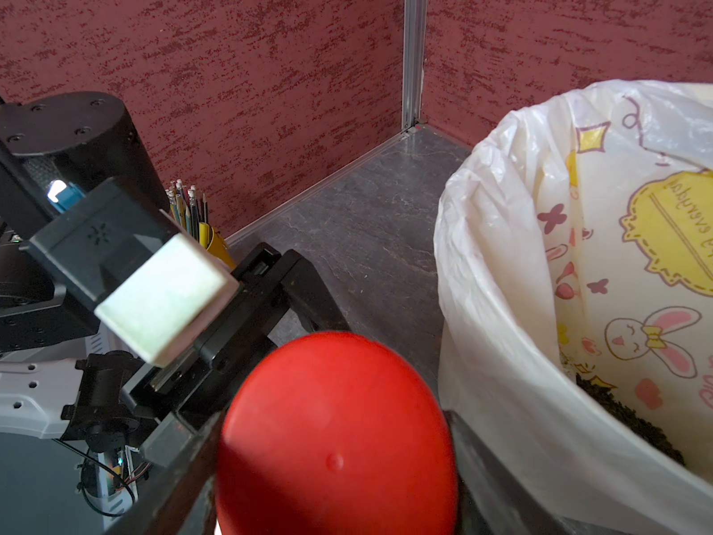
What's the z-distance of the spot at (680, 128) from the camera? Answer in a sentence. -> The camera is separated from the spot at (680, 128) by 21.9 centimeters.
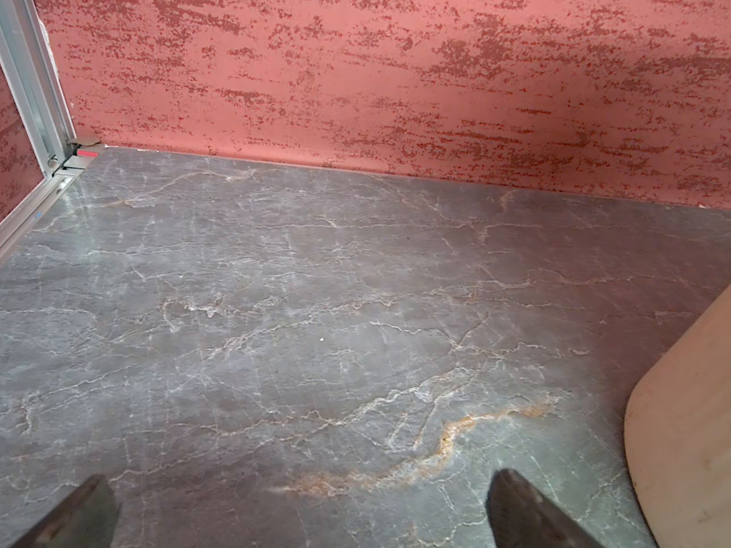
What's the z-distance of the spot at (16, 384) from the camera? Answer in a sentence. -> The camera is separated from the spot at (16, 384) by 18.2 centimeters.
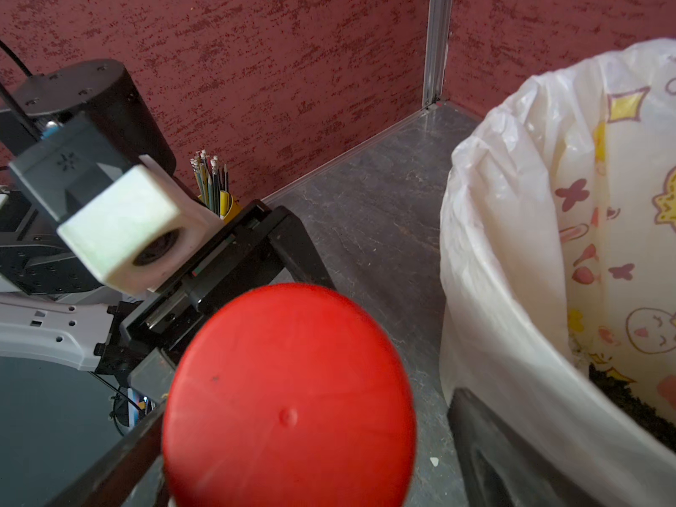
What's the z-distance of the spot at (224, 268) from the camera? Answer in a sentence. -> The camera is separated from the spot at (224, 268) by 15.0 centimeters.
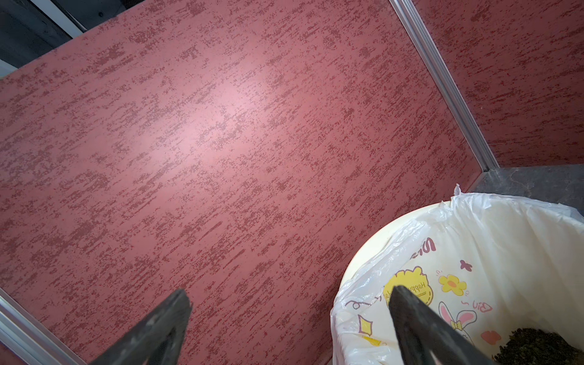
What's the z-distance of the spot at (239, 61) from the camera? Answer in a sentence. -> The camera is separated from the spot at (239, 61) by 50.7 centimeters.
